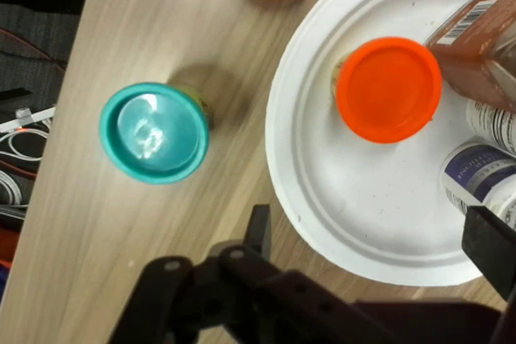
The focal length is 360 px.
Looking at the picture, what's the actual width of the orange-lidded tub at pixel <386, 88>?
Looks like 5.2 centimetres.

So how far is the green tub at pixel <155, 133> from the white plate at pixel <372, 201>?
Estimated: 14.9 centimetres.

